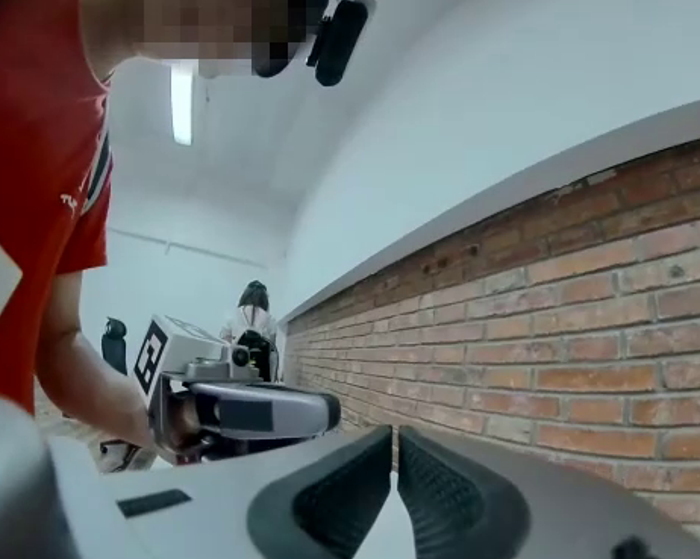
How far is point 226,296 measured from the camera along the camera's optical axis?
280.3 centimetres

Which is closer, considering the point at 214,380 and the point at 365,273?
the point at 214,380

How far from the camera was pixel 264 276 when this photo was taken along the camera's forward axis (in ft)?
10.10

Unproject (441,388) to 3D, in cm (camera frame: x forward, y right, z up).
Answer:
(57.8, 26.0, -31.5)

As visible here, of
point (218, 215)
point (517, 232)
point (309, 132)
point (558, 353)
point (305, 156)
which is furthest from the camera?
point (218, 215)

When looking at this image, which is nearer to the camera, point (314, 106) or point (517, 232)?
point (517, 232)

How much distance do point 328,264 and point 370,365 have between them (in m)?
0.66

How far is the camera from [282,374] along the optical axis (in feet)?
8.64

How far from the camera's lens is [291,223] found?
343.2 cm

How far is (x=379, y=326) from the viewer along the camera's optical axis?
0.98 m

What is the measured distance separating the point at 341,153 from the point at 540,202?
174.7 centimetres

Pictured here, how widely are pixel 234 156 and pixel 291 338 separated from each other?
2379 mm

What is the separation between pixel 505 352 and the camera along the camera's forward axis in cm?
43.6

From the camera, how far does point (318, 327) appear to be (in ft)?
5.64

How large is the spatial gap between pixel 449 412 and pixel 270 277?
9.639ft

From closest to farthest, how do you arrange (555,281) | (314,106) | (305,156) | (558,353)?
(558,353) < (555,281) < (314,106) < (305,156)

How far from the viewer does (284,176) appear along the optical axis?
3006 millimetres

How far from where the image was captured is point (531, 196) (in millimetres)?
436

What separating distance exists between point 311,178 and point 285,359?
2285 mm

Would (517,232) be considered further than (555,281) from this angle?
Yes

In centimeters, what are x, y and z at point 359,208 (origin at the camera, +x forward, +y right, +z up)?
(113.1, 4.3, 35.3)

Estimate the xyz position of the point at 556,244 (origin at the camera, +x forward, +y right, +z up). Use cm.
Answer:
(39.1, 45.5, 9.6)

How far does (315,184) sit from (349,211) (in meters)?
1.52
